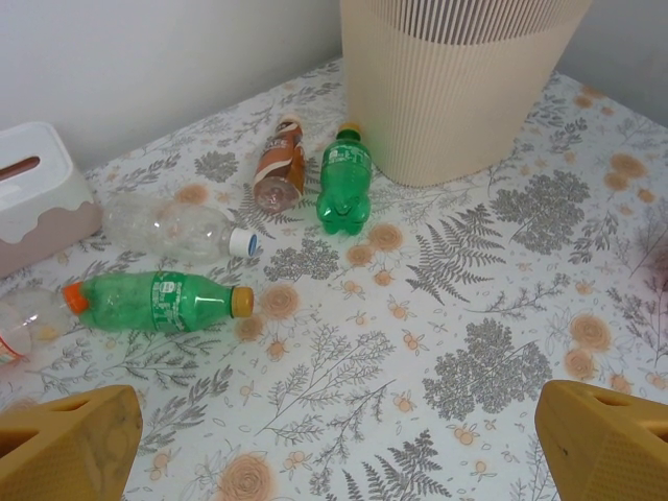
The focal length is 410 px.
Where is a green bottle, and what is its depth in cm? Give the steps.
Position in the image: (344, 204)
Edges: (320, 178), (370, 179)
Span in pixels = √((370 − 320)² + (179 − 178)²) = 50 px
Actual span ≈ 5.8 cm
Depth = focal length × actual span ÷ span in pixels = 410 × 5.8 ÷ 50 = 47.6 cm
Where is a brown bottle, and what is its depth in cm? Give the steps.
Position in the image: (279, 176)
Edges: (259, 163), (304, 163)
Span in pixels = 304 − 259 = 45 px
Actual span ≈ 5.4 cm
Depth = focal length × actual span ÷ span in pixels = 410 × 5.4 ÷ 45 = 49.2 cm
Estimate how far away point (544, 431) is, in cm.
9.2
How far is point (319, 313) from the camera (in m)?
0.434
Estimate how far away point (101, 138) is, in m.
0.584
